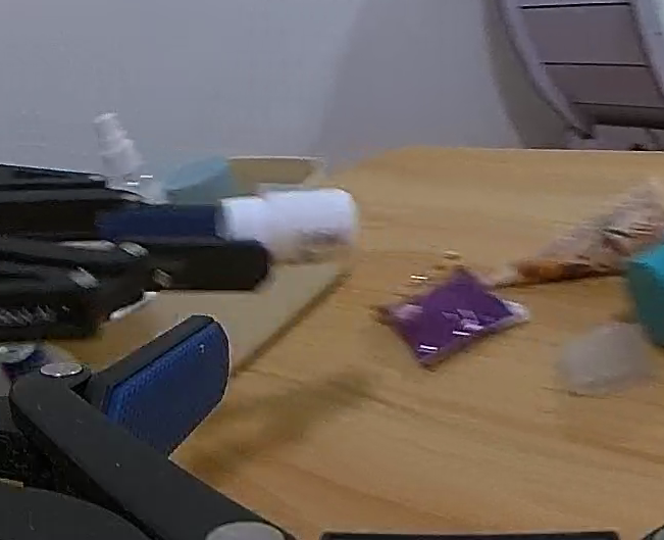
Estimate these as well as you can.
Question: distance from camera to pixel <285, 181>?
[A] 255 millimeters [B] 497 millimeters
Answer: [B] 497 millimeters

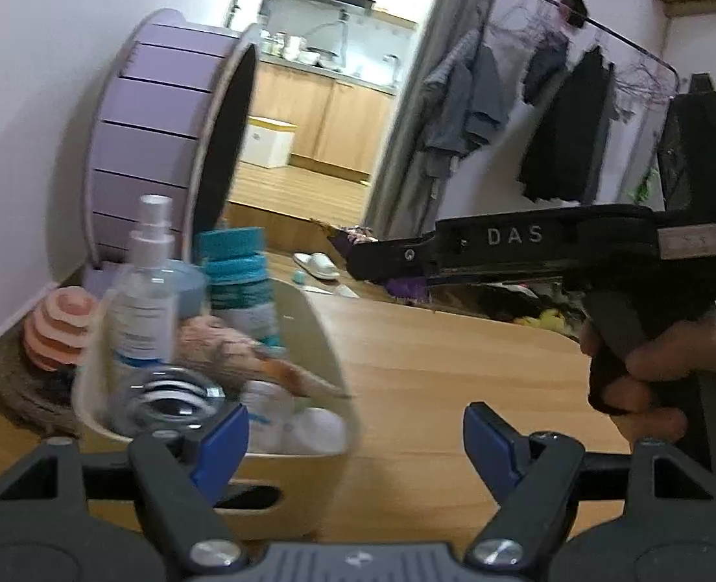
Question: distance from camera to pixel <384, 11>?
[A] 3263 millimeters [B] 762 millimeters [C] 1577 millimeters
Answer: [A] 3263 millimeters

